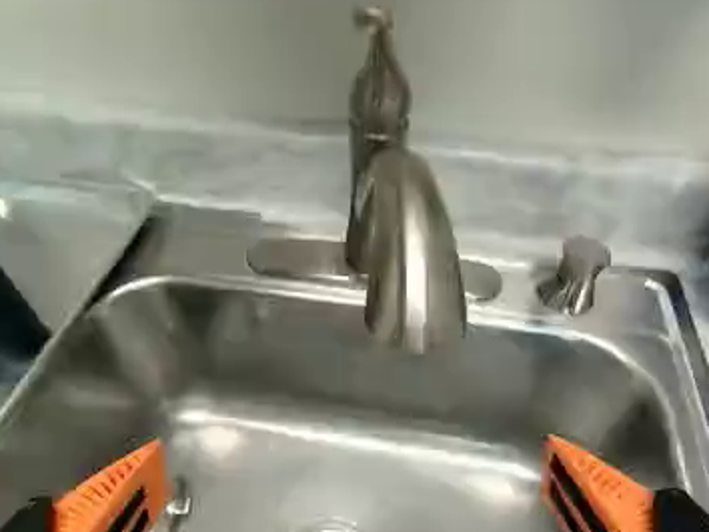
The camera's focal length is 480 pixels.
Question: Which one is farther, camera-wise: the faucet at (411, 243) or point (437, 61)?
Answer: point (437, 61)

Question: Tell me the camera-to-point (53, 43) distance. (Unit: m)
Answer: 0.514

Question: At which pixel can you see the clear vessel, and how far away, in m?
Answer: can't see any clear vessel

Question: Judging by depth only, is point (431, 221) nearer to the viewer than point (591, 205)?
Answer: yes

